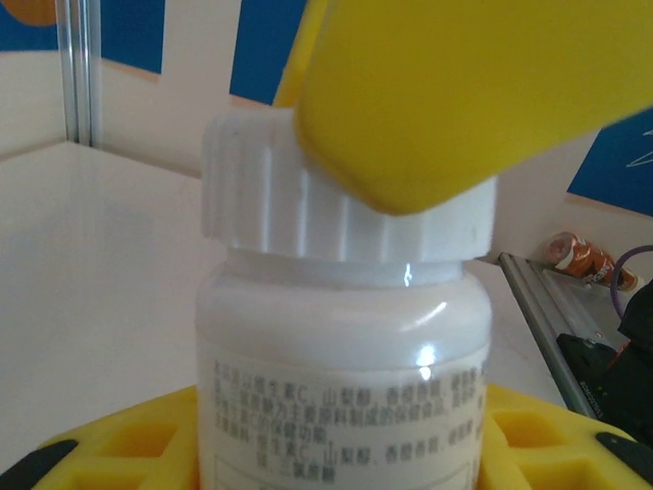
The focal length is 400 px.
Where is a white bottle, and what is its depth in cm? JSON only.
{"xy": [343, 316], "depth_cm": 4.8}
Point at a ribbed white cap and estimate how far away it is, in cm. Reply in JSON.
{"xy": [270, 203], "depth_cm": 4.8}
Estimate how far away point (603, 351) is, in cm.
45.8
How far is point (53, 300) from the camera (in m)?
0.335
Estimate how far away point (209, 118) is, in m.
0.637
